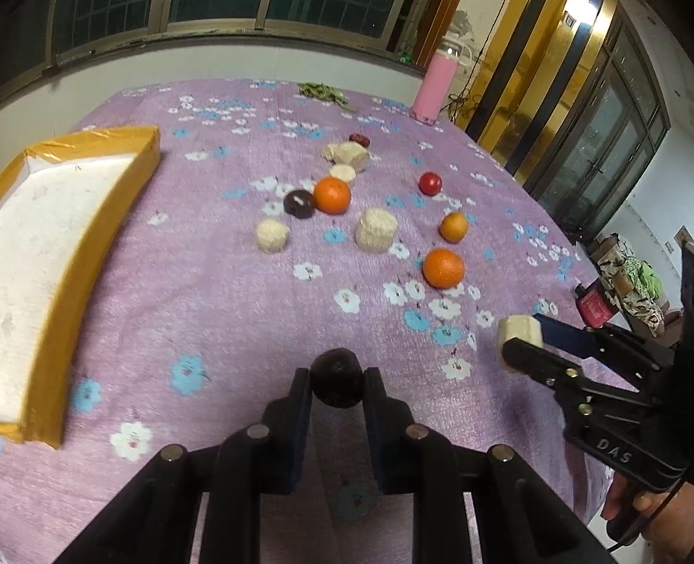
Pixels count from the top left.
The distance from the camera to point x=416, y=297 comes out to 22 cm.
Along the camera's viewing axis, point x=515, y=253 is 32 cm out.
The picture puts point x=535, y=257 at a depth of 34 cm.
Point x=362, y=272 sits 22 cm from the camera.
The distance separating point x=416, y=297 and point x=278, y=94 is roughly 52 cm.
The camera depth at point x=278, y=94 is 48 cm.
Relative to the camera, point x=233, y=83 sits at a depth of 49 cm.
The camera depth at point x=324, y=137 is 37 cm.
